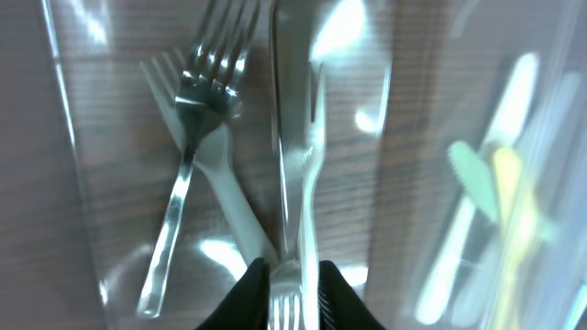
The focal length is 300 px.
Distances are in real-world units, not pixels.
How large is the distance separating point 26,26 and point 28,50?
0.034 feet

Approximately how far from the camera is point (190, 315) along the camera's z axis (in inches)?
7.47

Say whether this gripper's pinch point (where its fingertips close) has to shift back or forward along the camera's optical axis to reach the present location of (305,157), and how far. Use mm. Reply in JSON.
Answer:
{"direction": "forward", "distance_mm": 71}

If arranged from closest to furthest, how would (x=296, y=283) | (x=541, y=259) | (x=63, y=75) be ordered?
(x=63, y=75) → (x=296, y=283) → (x=541, y=259)

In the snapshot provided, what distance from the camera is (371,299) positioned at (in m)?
0.20

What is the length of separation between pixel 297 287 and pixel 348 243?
4.2 cm

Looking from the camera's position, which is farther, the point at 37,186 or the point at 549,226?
the point at 549,226

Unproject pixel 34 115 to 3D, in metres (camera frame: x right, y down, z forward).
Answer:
(-0.127, -0.025, 0.144)

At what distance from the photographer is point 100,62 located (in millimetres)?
141

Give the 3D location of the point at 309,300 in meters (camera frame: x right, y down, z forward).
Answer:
(0.010, 0.086, 0.191)

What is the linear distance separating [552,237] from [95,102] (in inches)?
11.52

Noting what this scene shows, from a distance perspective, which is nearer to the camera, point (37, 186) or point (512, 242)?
point (37, 186)

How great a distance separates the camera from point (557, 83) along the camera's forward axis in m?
0.17

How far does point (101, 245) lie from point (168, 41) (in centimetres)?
11.9

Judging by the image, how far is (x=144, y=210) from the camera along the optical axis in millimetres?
165

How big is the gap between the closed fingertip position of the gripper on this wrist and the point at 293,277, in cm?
9.6

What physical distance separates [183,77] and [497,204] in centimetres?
20.1

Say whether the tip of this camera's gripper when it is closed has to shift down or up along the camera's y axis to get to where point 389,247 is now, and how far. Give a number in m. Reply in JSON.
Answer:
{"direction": "down", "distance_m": 0.019}

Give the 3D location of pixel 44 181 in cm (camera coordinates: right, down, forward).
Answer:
(-13.1, 0.8, 15.4)

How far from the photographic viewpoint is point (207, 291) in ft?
0.61

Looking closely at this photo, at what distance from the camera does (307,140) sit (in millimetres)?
164

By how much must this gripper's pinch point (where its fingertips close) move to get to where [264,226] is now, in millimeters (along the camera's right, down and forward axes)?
(-17, 2, 80)

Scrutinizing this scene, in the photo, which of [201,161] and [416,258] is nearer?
[201,161]

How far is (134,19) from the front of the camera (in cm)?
13.7

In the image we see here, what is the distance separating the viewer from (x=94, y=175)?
0.512 ft

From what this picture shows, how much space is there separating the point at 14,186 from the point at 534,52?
0.950 ft

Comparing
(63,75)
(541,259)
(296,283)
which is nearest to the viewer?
(63,75)
